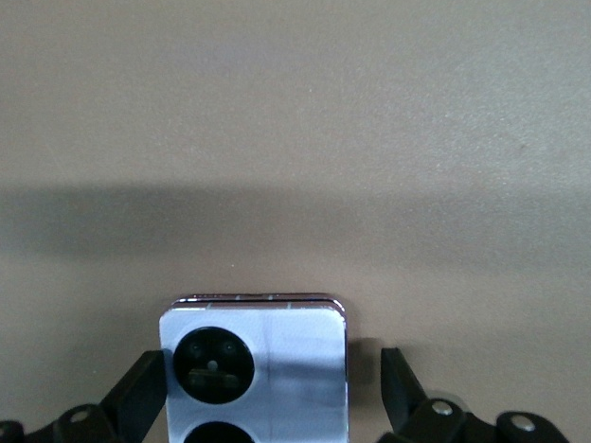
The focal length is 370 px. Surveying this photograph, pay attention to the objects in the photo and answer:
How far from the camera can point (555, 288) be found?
142 millimetres

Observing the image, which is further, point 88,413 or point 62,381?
point 62,381

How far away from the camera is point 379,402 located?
155mm

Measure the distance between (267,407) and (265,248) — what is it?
6.2 cm

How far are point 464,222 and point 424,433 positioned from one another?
0.080 metres

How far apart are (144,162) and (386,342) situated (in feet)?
0.412

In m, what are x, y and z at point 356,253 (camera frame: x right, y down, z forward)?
(0.025, 0.013, 0.148)

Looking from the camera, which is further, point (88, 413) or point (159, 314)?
point (159, 314)

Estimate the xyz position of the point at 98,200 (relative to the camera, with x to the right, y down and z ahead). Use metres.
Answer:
(-0.084, -0.009, 0.156)

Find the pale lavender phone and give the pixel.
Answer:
(277, 357)

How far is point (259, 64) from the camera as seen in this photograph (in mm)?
144

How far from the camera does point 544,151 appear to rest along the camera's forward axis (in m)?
0.137

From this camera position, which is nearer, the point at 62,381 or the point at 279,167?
the point at 279,167

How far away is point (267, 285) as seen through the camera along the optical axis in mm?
154

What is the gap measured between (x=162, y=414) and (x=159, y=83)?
0.467 ft

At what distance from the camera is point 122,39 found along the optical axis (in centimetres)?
14.7

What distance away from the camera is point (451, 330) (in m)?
0.148

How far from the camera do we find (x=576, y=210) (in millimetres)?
138
